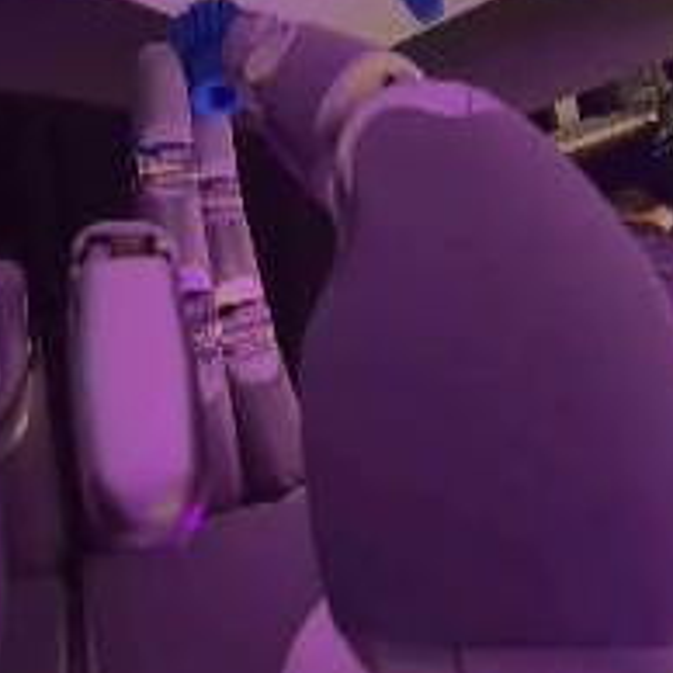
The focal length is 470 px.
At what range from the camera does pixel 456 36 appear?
284mm

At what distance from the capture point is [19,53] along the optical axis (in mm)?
167

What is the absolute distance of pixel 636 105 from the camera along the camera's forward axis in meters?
1.28

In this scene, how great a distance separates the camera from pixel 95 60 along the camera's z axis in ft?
0.65

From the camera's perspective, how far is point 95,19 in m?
0.17

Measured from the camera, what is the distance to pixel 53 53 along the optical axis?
0.18 metres

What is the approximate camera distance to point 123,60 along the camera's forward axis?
0.20 m

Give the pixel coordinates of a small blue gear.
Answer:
(209, 50)

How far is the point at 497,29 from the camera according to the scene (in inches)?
11.28
